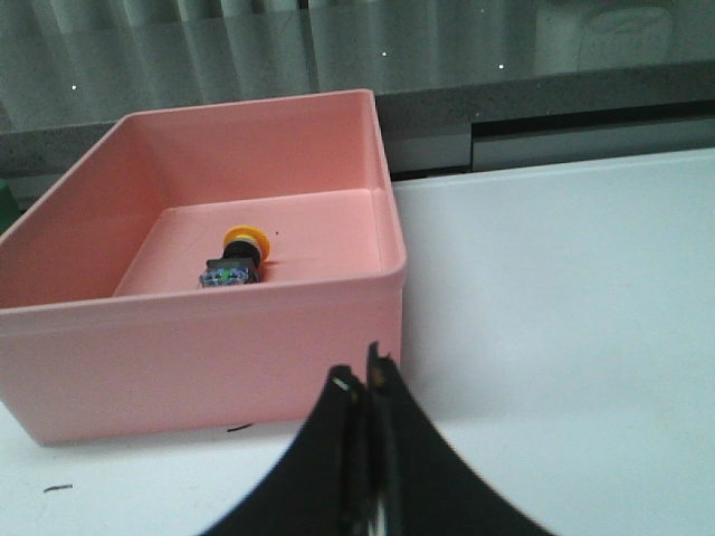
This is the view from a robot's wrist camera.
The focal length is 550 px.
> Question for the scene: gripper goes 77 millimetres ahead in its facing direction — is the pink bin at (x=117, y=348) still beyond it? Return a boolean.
True
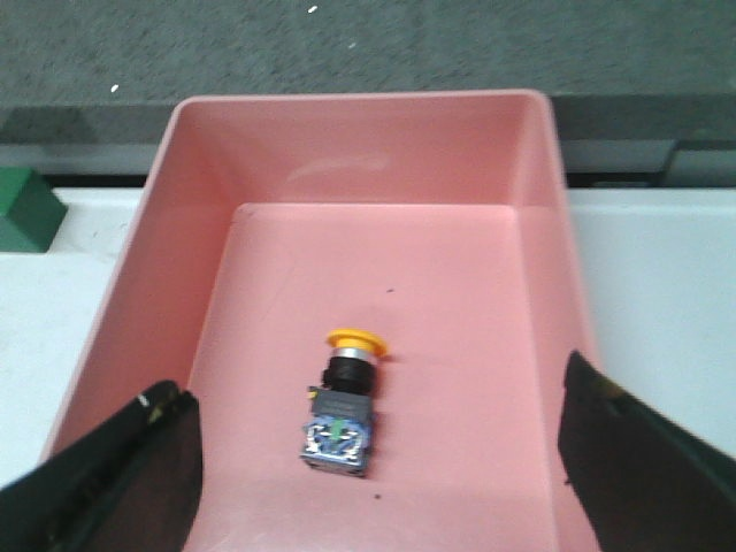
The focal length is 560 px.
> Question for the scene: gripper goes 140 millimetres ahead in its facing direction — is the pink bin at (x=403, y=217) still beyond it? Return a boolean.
True
